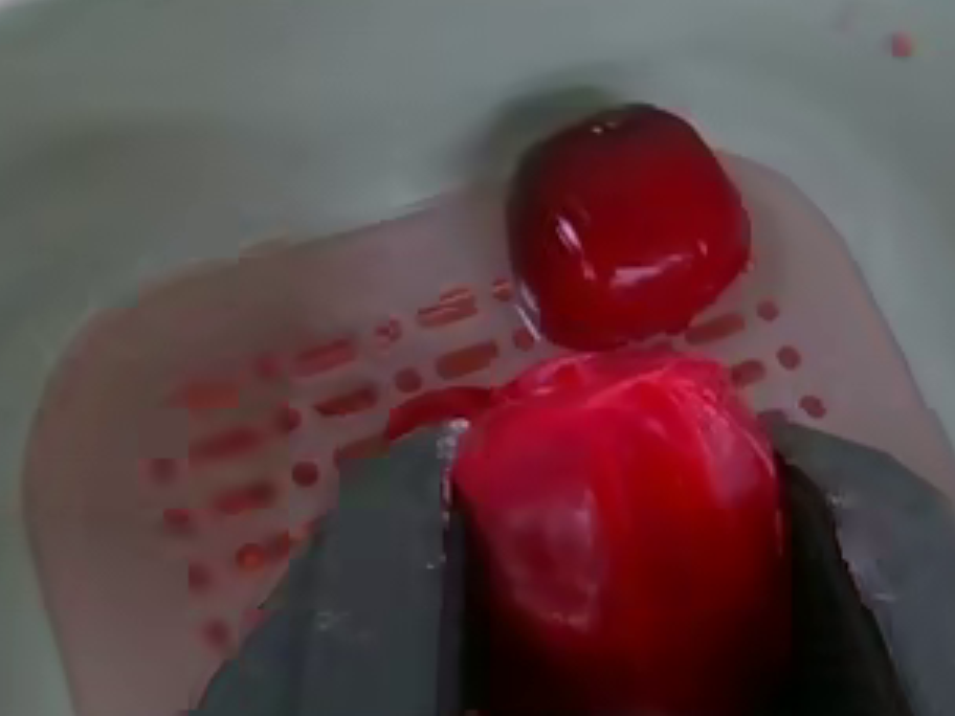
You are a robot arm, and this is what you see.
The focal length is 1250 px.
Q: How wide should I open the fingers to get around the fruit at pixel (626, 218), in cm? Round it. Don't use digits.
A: Three centimetres
